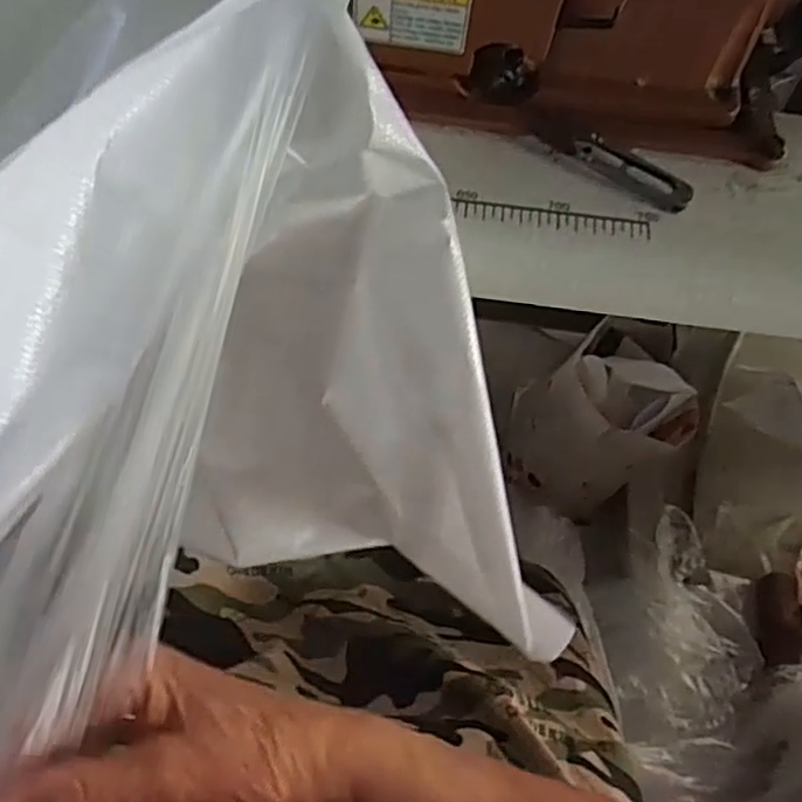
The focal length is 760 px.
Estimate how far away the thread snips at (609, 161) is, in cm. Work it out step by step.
Edge pixels: (528, 115), (687, 205)
True size ≈ 10.5 cm
Apparent size = √((687 - 528)² + (205 - 115)²) = 183 px
Depth = focal length × true size / apparent size = 760 × 10.5 / 183 = 43.6 cm
